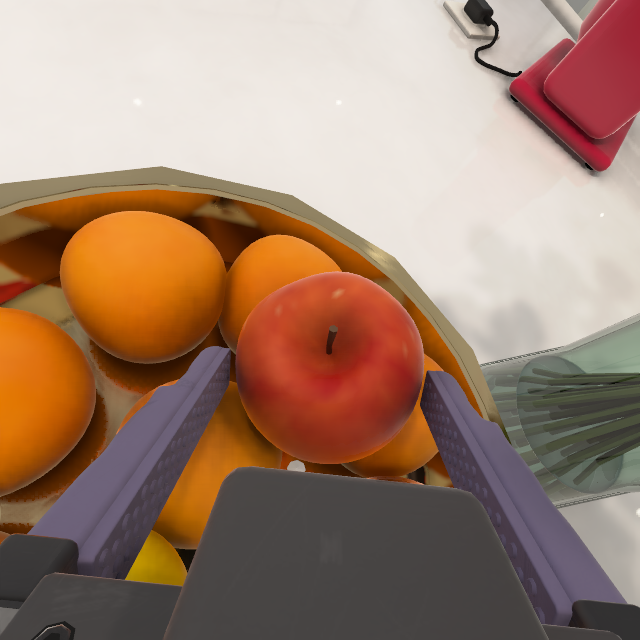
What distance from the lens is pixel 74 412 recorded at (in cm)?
16.7

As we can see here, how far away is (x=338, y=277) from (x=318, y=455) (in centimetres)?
6.7

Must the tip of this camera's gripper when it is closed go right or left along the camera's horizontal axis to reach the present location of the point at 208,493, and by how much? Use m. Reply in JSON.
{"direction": "left", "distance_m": 0.046}

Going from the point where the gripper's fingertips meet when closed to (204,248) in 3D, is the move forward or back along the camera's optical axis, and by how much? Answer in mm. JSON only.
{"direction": "forward", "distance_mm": 39}

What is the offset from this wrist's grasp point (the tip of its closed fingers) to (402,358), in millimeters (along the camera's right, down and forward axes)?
(26, -10, -26)

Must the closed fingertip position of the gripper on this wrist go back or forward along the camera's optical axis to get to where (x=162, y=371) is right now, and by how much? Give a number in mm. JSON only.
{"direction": "forward", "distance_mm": 70}

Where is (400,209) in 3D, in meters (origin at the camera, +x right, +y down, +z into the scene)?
(0.087, -0.120, 0.432)

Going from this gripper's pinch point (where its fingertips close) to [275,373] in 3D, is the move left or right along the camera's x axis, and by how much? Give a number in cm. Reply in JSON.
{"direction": "left", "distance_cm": 1.8}

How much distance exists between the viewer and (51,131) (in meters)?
0.322

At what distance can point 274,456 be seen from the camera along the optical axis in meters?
0.177

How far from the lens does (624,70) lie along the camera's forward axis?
0.527 meters

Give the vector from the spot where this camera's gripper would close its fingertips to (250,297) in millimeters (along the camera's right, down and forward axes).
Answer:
(-38, -35, 36)

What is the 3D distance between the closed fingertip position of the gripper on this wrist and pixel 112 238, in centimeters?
11.5

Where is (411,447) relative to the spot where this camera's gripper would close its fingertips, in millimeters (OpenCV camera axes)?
(43, 41, 35)

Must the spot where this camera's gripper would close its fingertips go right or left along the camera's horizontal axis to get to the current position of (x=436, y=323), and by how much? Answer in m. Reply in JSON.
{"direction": "right", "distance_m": 0.068}

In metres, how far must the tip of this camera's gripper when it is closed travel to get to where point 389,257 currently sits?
0.113

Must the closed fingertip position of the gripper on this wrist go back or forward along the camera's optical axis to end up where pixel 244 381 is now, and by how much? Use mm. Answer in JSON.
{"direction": "back", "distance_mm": 19}

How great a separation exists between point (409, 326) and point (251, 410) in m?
0.067

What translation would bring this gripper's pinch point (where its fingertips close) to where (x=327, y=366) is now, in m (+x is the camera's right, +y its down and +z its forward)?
(0.000, -0.007, -0.021)

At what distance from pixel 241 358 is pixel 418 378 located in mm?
67
